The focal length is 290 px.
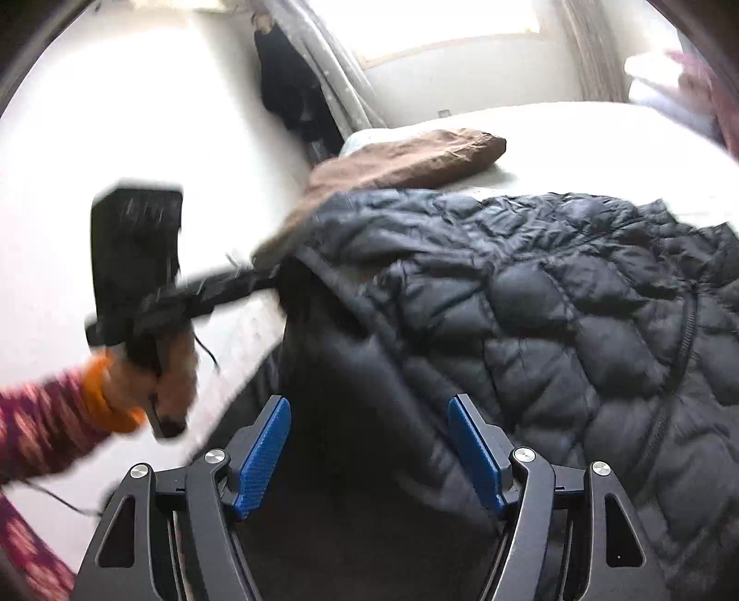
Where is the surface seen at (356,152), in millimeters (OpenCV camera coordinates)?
(-36, -442, 647)

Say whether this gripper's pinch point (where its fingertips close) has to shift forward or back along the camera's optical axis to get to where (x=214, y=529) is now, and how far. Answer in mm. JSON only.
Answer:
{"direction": "back", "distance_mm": 85}

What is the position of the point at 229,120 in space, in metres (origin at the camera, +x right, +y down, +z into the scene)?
(-0.780, -1.118, 1.137)

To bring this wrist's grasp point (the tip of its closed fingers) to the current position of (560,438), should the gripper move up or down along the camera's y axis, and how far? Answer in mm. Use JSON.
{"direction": "down", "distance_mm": 36}

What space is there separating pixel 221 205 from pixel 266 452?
138.1 cm

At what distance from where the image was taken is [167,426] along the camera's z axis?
17.6 centimetres

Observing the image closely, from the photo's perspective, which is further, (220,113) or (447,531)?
(220,113)

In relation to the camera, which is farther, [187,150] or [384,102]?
[384,102]

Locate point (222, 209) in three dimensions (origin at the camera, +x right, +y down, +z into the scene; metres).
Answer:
(-0.700, -0.531, 1.139)

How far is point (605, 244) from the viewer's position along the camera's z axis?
205mm

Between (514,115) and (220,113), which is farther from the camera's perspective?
(220,113)

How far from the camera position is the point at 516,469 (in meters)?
0.068

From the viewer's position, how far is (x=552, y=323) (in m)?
0.189

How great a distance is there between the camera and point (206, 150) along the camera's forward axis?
1.020m

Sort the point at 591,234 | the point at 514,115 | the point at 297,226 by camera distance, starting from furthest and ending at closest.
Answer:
the point at 514,115 → the point at 297,226 → the point at 591,234

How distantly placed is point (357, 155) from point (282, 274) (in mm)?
618

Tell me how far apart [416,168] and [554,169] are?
10.05 inches

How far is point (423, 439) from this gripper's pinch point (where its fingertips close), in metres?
0.061

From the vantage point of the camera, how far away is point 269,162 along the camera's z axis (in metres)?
1.459

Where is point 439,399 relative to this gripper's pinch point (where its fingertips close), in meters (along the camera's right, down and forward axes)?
(0.047, 0.017, 0.057)

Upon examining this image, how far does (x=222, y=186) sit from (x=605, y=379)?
150.4 cm

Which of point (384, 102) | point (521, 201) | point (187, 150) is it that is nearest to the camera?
point (521, 201)

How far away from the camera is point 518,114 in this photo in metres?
0.669

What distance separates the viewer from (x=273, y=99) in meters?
1.371

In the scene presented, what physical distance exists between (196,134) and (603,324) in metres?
1.570

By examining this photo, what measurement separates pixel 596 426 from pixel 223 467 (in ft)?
0.662

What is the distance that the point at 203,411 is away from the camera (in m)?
0.295
